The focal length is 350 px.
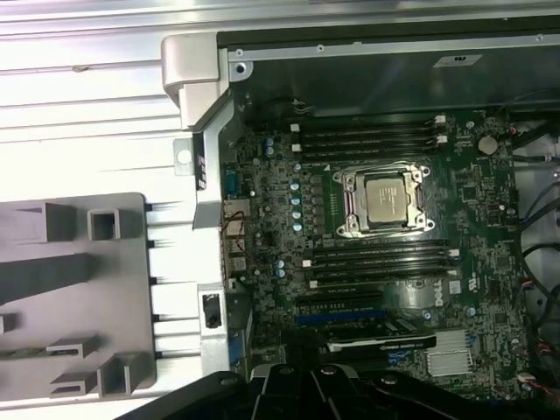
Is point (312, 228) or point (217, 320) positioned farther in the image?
point (312, 228)

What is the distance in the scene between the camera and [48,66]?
378 millimetres

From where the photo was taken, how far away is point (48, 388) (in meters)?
0.357

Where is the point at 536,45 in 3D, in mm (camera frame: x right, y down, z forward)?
(164, -108, 218)

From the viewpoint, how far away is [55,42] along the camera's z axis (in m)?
0.379

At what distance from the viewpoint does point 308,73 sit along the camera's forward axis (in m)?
0.243

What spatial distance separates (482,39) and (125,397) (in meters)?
0.446

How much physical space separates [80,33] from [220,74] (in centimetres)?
27.5

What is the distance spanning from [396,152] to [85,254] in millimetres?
344

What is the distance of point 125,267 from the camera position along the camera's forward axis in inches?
14.38

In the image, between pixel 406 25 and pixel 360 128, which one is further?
pixel 360 128

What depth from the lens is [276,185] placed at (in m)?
0.359

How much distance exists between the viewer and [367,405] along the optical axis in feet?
0.300

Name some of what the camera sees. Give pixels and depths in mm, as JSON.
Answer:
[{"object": "green motherboard", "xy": [270, 200], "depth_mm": 359}, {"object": "silver processor", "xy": [385, 197], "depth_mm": 353}]

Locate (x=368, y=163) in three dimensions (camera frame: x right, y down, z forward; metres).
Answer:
(0.094, -0.054, 0.361)

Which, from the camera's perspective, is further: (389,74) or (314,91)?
(314,91)

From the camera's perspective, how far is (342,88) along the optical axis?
290 millimetres

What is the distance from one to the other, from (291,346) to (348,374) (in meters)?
0.039
